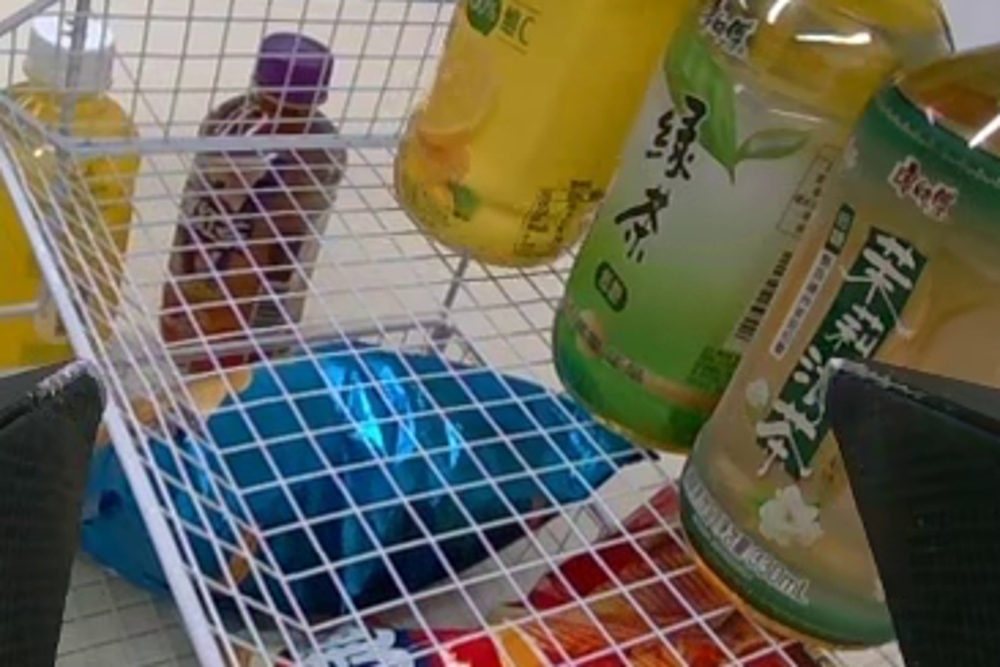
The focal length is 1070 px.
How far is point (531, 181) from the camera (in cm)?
28.0
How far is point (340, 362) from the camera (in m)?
0.32
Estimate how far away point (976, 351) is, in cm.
17.8
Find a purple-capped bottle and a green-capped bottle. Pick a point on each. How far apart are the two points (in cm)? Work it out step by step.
Purple-capped bottle: at (258, 206), depth ≈ 40.9 cm
Green-capped bottle: at (810, 15), depth ≈ 21.3 cm
Difference in the image plane ≈ 13.6 cm
Depth difference = 40.9 - 21.3 = 19.6 cm
Distance = sqrt(difference in the image plane^2 + depth difference^2) = sqrt(13.6^2 + 19.6^2) = 23.9 cm
